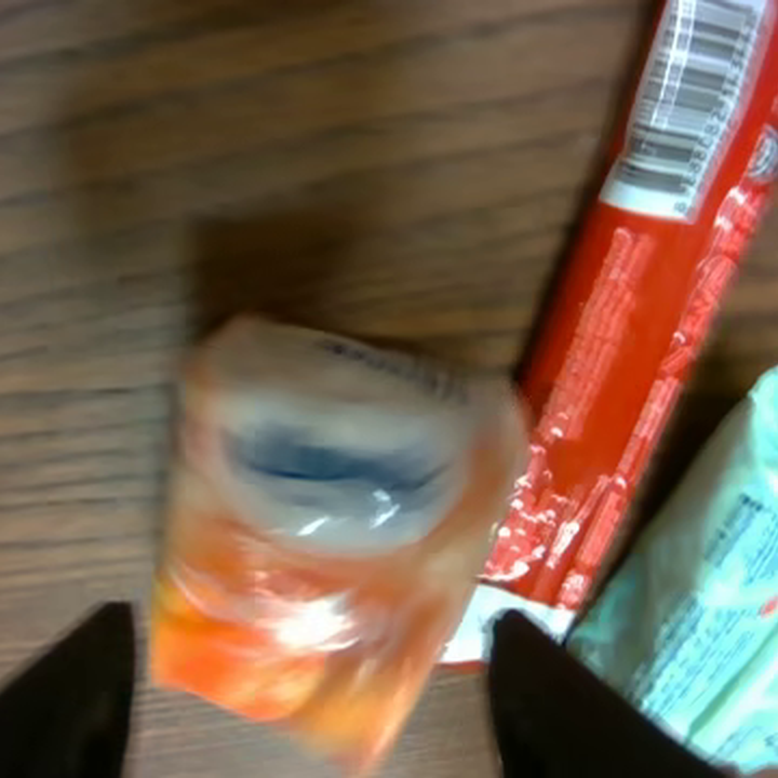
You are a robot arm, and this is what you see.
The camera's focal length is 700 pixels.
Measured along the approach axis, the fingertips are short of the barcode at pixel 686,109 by 4 cm.
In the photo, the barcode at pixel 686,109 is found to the right of the gripper.
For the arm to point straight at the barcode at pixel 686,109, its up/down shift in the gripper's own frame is 7 cm up.
